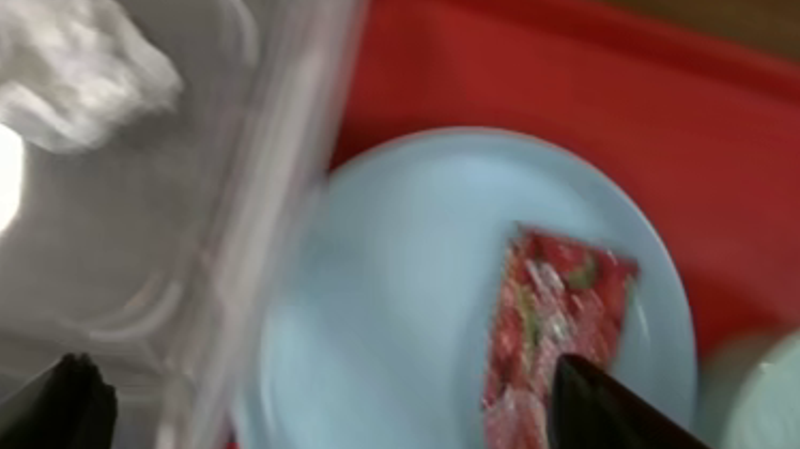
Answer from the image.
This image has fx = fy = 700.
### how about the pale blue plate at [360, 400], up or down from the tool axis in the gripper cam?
down

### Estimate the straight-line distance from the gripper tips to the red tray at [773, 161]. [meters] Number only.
0.302

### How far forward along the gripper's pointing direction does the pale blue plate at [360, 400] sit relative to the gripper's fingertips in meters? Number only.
0.134

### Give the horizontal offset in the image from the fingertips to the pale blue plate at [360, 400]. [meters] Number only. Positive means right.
+0.013

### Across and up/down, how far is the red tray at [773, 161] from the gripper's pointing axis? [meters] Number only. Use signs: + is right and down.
[+0.203, +0.073]

